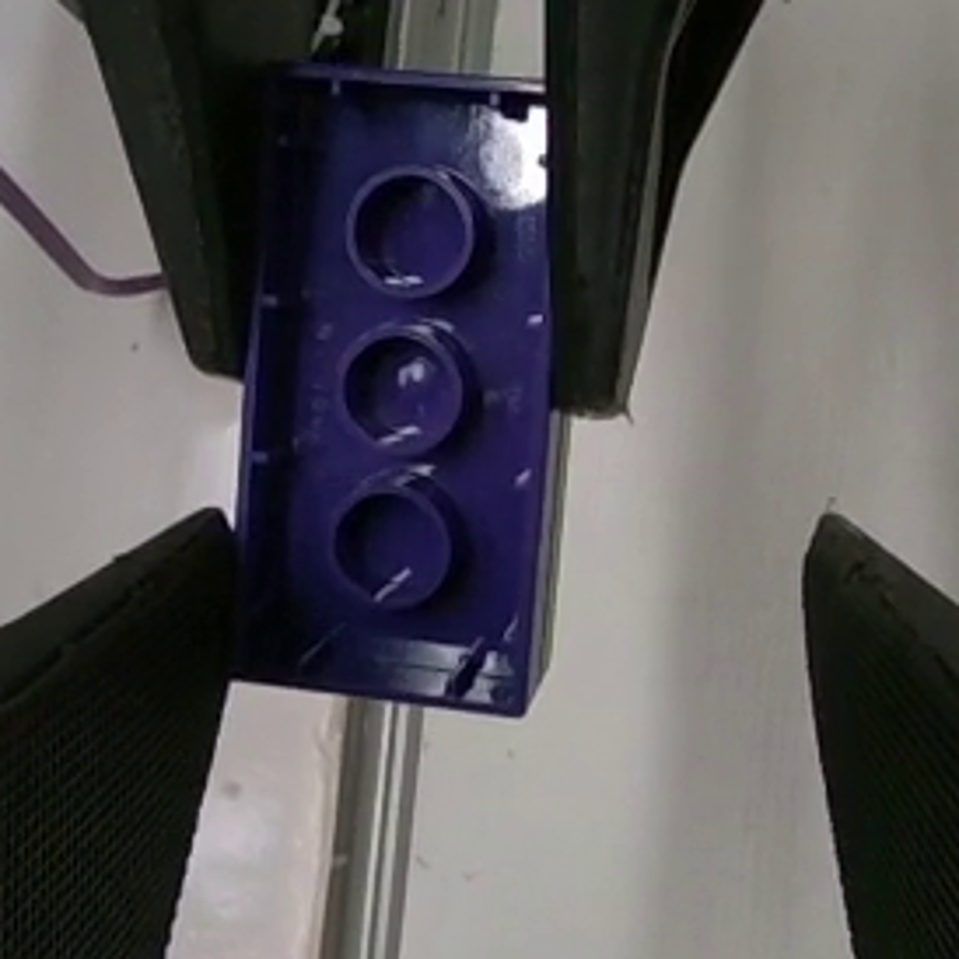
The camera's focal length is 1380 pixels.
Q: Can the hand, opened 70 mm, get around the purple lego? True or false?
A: True
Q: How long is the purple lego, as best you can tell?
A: 64 mm
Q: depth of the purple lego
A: 141 mm
